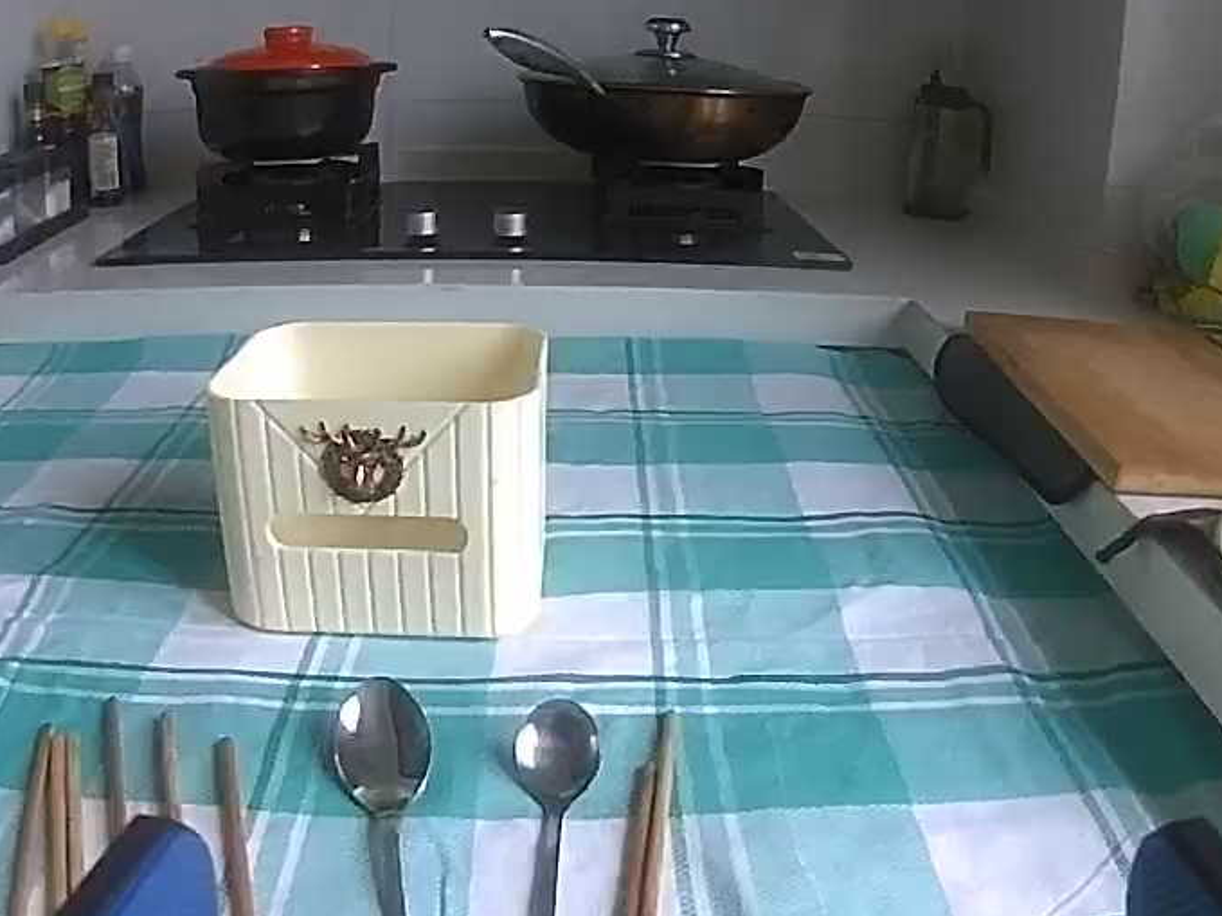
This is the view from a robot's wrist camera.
Keeping the wooden cutting board at (1159, 407) where it is, which way must the red-lidded pot at (281, 98) be moved to reach it, right or left? Answer: right
is the wooden cutting board at (1159, 407) down or up from the red-lidded pot at (281, 98) in the frame Answer: down
The cream utensil holder at (380, 456) is where the wooden cutting board at (1159, 407) has to end up. Which way does it move, left or right? Answer: left
So the gripper opens to 21 cm. Is the cream utensil holder at (380, 456) narrow enough for it? (Y/N) Answer: Y
So to get the red-lidded pot at (281, 98) to the wooden cutting board at (1159, 407), are we moving it closer to the camera or farther from the camera? Answer: closer
If the cream utensil holder at (380, 456) were slid to the red-lidded pot at (281, 98), which way would it move in the image, down or up? Answer: up
